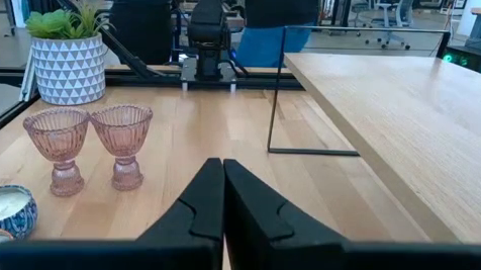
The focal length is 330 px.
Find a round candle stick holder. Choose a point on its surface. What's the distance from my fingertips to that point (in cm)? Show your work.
Where the fingertips would meet: at (226, 175), depth: about 10.9 cm
Round candle stick holder: at (66, 138), depth: about 34.2 cm
Ahead = object depth - fingertip depth = 34.2 - 10.9 = 23.3 cm
Right of the fingertips: about -14.4 cm
Down from the fingertips: about 0.1 cm
Distance = sqrt(ahead^2 + right^2 + down^2) = sqrt(23.3^2 + (-14.4)^2 + 0.1^2) = 27.4 cm
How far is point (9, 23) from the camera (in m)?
4.921
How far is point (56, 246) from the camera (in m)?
0.035
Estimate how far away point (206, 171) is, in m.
0.094
